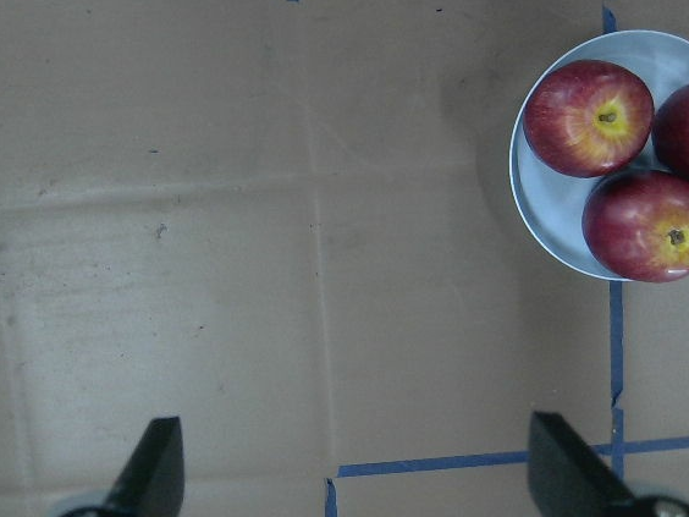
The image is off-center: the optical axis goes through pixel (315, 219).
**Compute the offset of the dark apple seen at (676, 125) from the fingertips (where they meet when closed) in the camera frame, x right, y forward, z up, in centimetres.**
23.4, 22.2, 12.4

